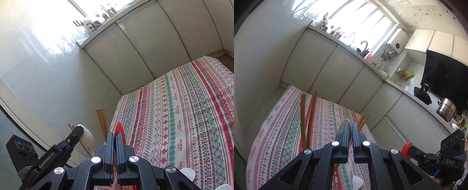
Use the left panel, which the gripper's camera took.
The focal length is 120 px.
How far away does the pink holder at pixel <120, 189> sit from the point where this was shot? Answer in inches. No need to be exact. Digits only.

8

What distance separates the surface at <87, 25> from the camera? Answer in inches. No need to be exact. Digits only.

54

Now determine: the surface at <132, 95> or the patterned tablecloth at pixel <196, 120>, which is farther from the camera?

surface at <132, 95>

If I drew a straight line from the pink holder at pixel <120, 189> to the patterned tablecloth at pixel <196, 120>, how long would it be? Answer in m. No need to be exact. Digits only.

0.28

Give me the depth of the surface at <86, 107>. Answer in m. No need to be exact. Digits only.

0.82

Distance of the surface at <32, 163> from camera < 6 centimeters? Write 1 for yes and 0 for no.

0

